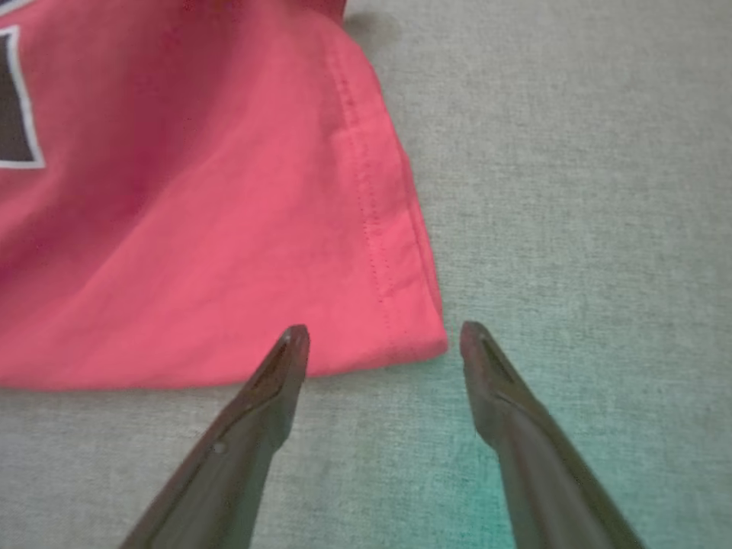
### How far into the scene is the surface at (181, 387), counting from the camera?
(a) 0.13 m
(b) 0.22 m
a

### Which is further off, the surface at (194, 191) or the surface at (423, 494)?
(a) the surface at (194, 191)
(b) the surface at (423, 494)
a

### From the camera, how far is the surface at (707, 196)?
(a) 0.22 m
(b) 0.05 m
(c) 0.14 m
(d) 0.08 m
c

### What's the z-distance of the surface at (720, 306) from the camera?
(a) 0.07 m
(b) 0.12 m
b

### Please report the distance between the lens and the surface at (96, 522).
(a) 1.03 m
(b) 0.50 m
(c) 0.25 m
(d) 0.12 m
d

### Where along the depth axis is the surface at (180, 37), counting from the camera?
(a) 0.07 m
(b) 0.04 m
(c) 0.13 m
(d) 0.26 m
c

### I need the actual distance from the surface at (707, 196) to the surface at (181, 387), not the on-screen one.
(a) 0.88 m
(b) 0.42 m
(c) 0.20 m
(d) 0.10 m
c

